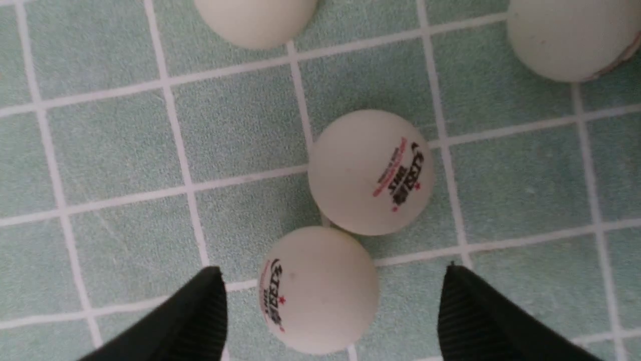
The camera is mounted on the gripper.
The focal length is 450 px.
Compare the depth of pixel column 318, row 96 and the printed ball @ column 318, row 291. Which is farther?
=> Pixel column 318, row 96
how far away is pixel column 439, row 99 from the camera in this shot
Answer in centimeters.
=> 16.2 cm
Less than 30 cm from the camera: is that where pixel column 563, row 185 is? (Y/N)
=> Y
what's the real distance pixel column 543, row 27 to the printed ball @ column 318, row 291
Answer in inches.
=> 4.0 in
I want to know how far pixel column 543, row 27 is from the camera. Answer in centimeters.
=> 13.3 cm
